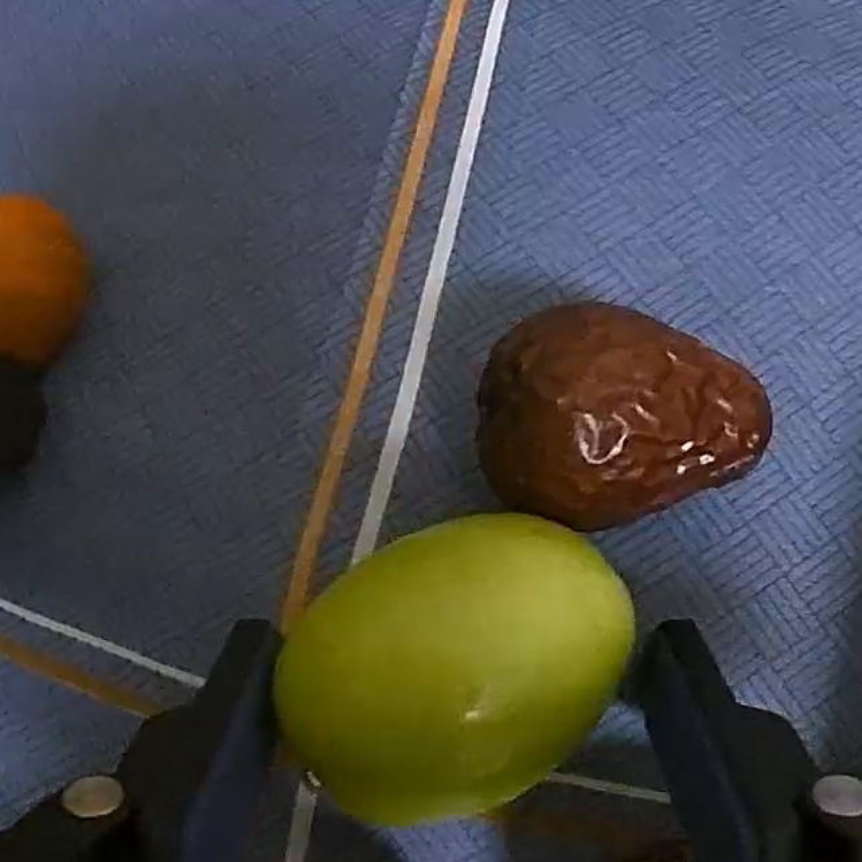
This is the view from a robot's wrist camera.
**Question:** Panning a tight window horizontally from the small orange fruit at column 8, row 270 toward the green fruit at column 443, row 677: is that a pan to the right or left?
(1) left
(2) right
**Answer:** 2

**Question:** Would rotating the camera to the right push the small orange fruit at column 8, row 270 further from the centre of view?
(1) yes
(2) no
**Answer:** 1

**Question:** If pixel rows were numbered from the bottom of the photo upward, which of the green fruit at column 443, row 677 or the small orange fruit at column 8, row 270 would sit on a lower-numbered row?
(1) the small orange fruit
(2) the green fruit
**Answer:** 2

